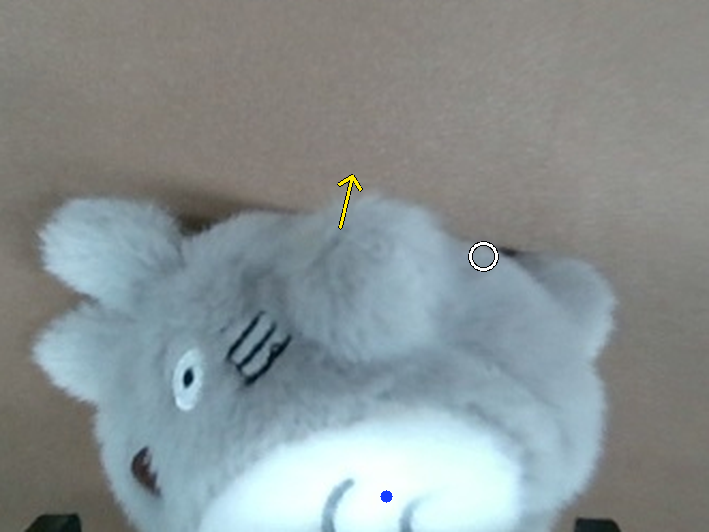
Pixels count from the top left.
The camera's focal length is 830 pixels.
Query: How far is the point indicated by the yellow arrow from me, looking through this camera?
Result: 188 mm
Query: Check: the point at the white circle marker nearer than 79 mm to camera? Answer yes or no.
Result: No
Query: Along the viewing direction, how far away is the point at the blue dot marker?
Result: 122 mm
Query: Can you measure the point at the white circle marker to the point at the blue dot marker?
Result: 52 mm
